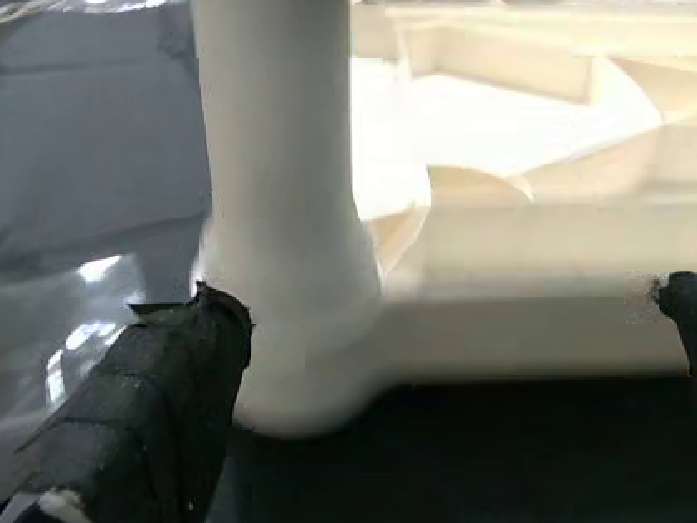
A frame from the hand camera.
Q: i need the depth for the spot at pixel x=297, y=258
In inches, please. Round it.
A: 7 inches
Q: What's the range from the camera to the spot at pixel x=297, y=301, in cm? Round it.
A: 19 centimeters
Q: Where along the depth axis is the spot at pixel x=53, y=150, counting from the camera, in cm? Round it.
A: 36 centimeters
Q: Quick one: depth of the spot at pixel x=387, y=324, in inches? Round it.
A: 8 inches
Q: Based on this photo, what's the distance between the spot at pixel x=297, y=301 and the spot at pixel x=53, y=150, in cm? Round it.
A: 23 centimeters
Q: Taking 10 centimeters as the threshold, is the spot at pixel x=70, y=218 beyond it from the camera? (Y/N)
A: Y
